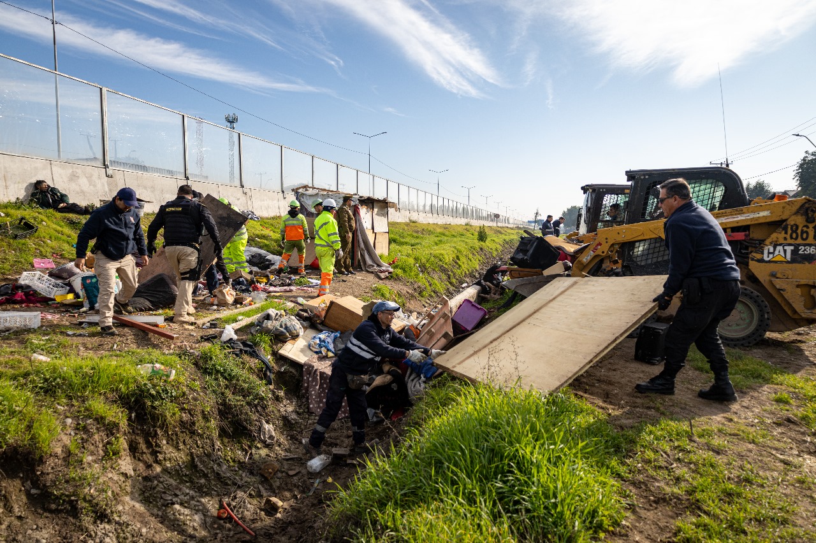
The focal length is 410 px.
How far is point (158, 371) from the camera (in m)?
3.90
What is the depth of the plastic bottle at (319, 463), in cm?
426.6
